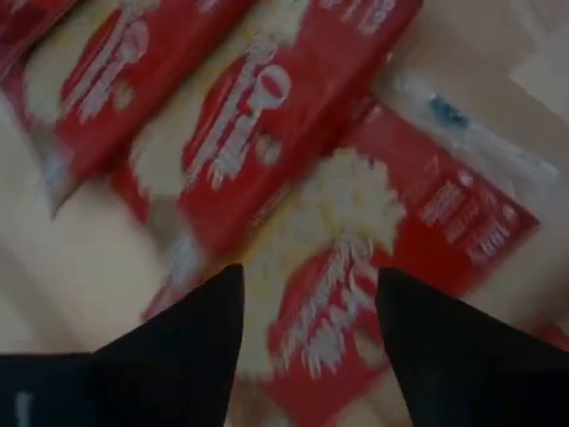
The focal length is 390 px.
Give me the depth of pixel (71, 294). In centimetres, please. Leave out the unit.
23.3
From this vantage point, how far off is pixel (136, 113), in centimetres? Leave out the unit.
18.9
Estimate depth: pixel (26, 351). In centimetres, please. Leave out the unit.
25.1
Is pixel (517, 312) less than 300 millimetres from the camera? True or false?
True
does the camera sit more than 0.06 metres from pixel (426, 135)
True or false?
True
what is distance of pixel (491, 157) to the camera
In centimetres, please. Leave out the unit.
15.2
